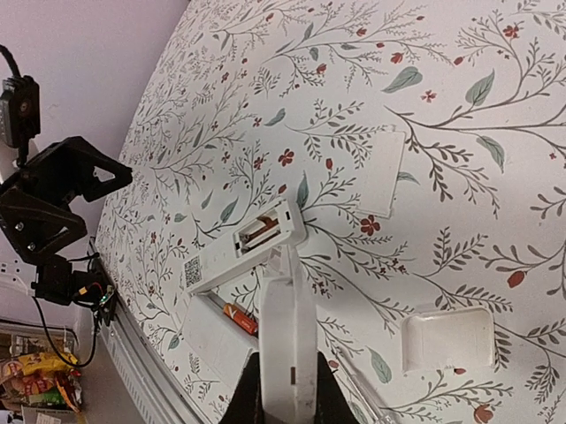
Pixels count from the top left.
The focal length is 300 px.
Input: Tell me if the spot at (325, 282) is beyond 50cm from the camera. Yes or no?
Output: No
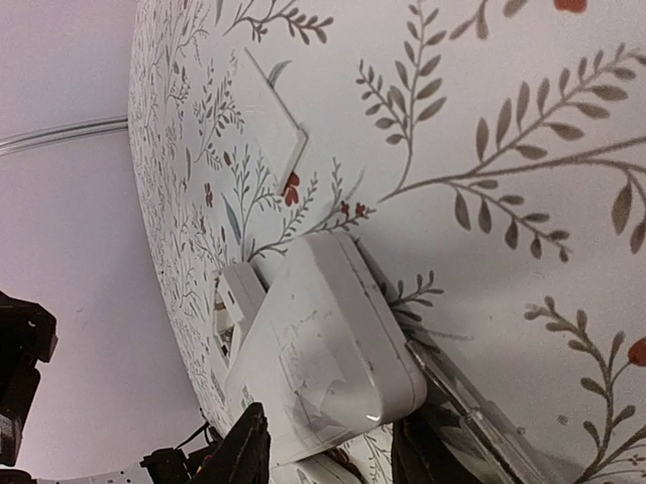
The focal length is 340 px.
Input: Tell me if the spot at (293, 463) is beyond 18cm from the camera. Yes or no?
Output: No
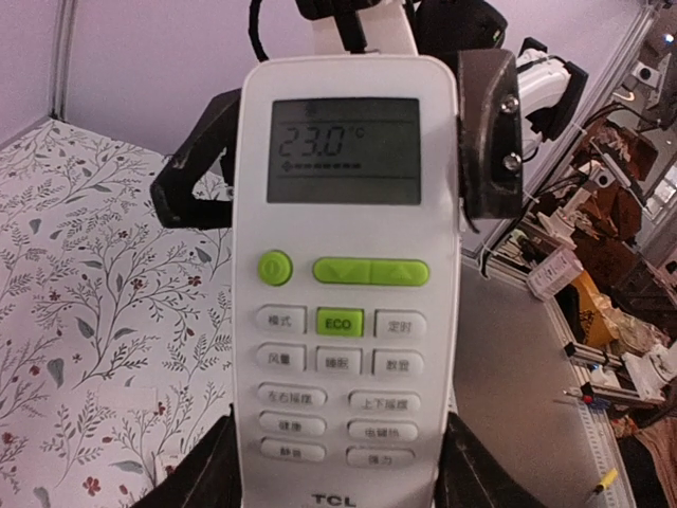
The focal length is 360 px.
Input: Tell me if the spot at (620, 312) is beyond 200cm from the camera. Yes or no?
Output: No
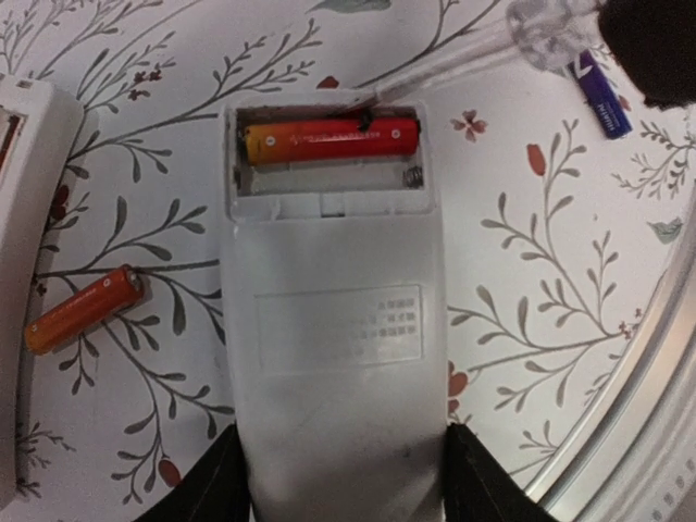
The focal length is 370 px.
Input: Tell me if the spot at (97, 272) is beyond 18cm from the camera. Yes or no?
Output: No
